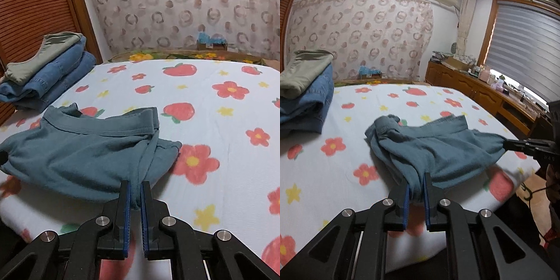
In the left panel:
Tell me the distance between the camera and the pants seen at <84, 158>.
roughly 0.166m
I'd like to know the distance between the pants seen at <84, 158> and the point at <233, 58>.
roughly 1.386m
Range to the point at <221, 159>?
roughly 0.195m
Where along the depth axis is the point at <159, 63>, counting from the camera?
roughly 0.431m
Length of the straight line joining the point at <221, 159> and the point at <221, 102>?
roughly 0.118m
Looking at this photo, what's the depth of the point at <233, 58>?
roughly 1.165m
